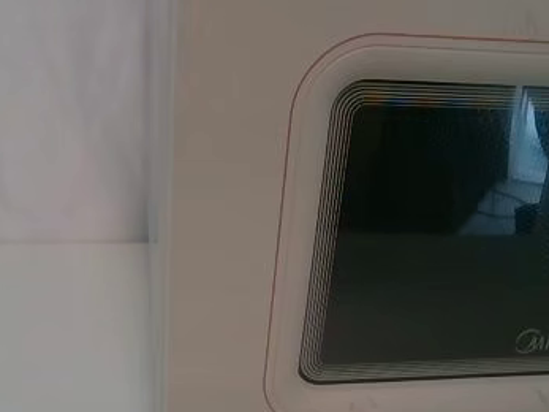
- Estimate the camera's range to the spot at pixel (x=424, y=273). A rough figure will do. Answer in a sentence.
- The spot at pixel (x=424, y=273) has a depth from the camera of 25 centimeters.
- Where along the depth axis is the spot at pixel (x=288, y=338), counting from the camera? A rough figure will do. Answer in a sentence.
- By my estimate, the spot at pixel (x=288, y=338) is 24 centimeters from the camera.
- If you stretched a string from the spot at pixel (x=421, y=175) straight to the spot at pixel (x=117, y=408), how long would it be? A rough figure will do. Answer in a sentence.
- In the real scene, the spot at pixel (x=421, y=175) and the spot at pixel (x=117, y=408) are separated by 23 centimeters, point to point.
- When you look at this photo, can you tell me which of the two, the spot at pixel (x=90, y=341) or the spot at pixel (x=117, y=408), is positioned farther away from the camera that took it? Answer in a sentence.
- Between the spot at pixel (x=90, y=341) and the spot at pixel (x=117, y=408), the greater distance from the camera belongs to the spot at pixel (x=90, y=341).
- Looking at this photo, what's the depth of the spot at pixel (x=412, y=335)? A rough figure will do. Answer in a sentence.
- The distance between the lens and the spot at pixel (x=412, y=335) is 26 centimeters.
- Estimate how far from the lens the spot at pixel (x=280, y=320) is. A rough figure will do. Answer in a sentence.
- The spot at pixel (x=280, y=320) is at a depth of 24 centimeters.
